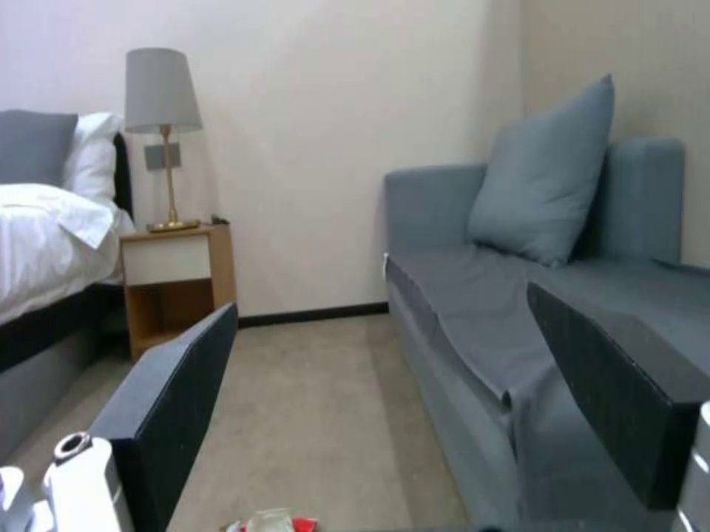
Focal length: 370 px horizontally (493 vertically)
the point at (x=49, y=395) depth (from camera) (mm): 1279
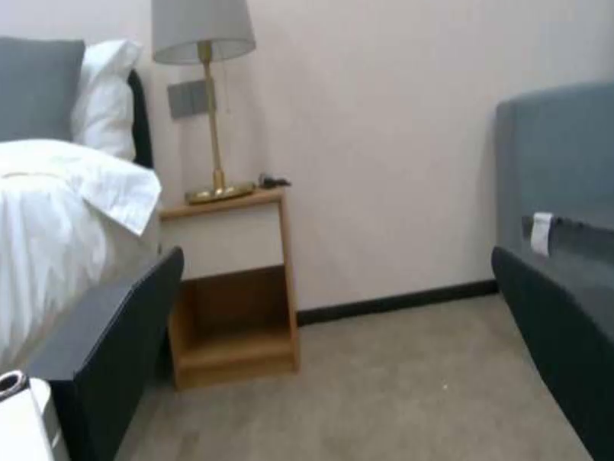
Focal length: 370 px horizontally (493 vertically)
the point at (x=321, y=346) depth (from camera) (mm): 1332
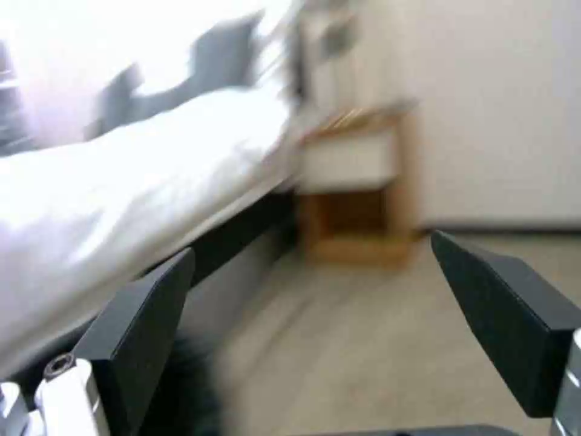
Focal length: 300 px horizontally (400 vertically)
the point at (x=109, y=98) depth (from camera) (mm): 1763
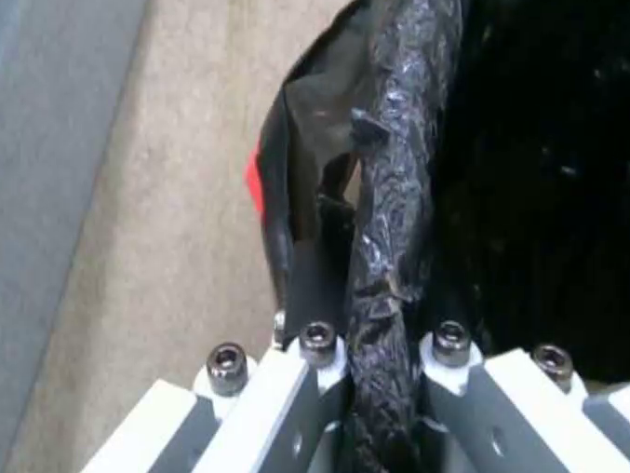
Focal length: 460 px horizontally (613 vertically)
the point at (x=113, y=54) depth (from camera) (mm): 581
